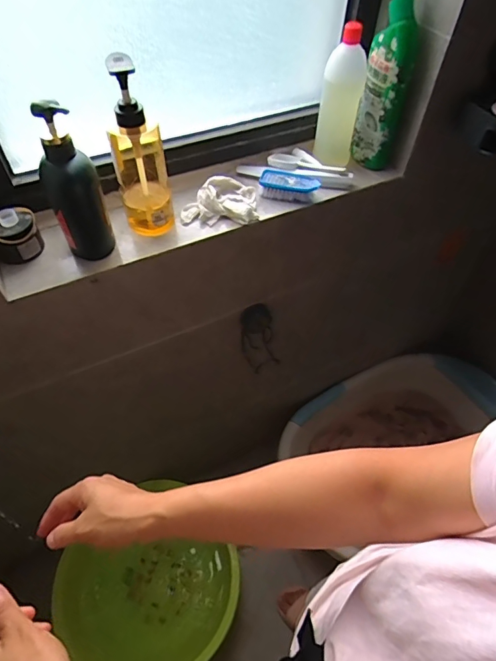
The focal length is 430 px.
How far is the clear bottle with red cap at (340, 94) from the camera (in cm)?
68.2
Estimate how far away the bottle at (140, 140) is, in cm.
57.0
